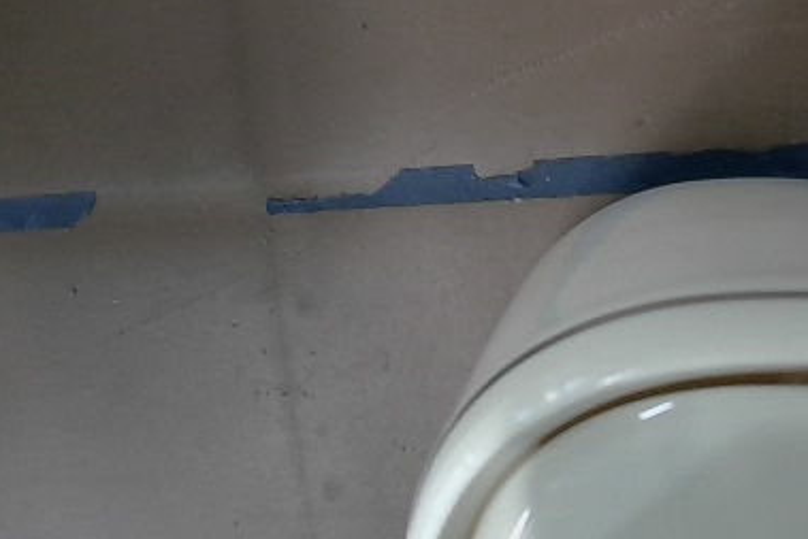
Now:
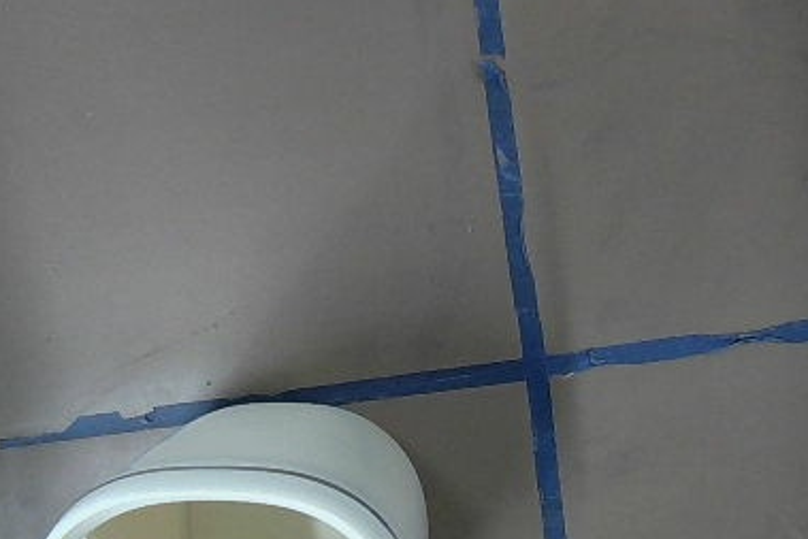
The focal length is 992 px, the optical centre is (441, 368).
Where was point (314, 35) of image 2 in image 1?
out of view
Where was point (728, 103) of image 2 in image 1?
out of view
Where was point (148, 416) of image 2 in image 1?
[522, 176]
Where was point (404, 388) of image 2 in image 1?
out of view
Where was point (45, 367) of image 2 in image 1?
[355, 77]
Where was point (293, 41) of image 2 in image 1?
out of view
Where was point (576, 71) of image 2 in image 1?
out of view
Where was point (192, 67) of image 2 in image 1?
out of view
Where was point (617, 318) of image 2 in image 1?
out of view
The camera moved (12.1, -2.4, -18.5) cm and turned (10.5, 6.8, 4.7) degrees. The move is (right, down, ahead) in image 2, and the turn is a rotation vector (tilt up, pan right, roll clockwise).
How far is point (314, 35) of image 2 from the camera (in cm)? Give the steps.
Match in image 1: out of view, so can't triangulate
Depth ≈ 41.5 cm
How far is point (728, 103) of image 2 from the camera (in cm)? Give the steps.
Match in image 1: out of view, so can't triangulate
Depth ≈ 41.3 cm
